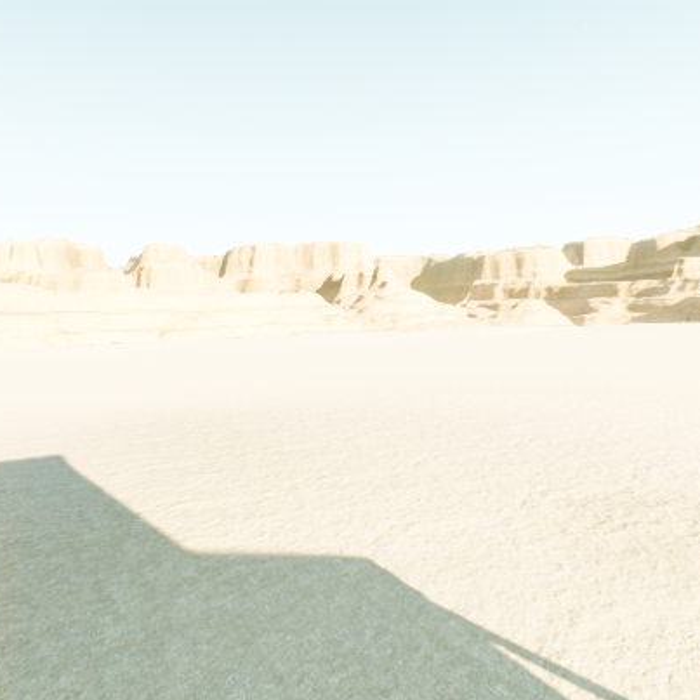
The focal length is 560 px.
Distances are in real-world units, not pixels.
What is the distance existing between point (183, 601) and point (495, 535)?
5.68m

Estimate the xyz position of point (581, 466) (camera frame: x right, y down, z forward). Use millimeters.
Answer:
(5926, 2957, 15320)

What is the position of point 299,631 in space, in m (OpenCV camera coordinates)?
(-0.71, 3.70, 7.74)

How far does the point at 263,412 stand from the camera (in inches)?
943

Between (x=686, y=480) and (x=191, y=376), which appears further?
(x=191, y=376)

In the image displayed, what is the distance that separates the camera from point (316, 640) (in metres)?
7.55

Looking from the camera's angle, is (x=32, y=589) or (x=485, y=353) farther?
(x=485, y=353)

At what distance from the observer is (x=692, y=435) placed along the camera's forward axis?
18646mm

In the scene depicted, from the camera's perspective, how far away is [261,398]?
1095 inches

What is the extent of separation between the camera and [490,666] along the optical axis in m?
7.07

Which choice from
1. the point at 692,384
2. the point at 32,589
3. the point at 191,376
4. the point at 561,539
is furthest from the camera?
the point at 191,376

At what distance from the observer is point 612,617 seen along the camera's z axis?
8146mm

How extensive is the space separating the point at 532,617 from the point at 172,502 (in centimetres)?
797

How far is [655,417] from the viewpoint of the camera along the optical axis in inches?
845

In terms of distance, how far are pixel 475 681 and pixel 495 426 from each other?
46.3 ft

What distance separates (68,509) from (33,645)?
5.43 m

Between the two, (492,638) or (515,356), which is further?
(515,356)

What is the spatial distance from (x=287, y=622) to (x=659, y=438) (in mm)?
14616

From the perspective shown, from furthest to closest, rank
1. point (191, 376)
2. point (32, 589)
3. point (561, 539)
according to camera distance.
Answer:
1. point (191, 376)
2. point (561, 539)
3. point (32, 589)

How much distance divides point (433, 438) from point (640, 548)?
867cm

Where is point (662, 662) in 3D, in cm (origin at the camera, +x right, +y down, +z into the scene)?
(361, 361, 719)

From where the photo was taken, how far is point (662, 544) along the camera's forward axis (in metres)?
10.5

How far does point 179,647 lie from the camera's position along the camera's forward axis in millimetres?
7366
